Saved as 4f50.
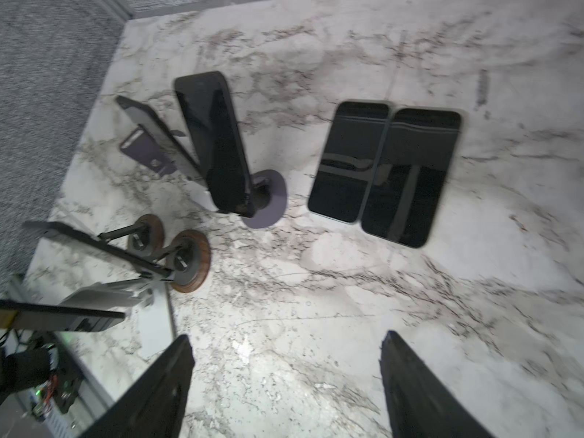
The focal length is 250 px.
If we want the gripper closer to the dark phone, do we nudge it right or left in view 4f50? Left
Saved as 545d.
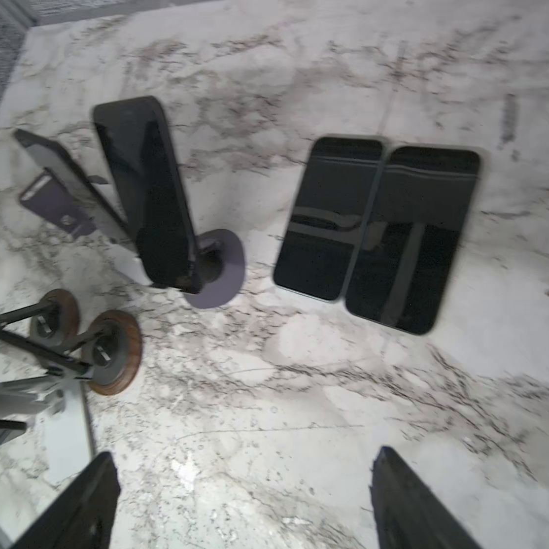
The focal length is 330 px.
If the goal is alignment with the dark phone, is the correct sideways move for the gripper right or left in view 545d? Left
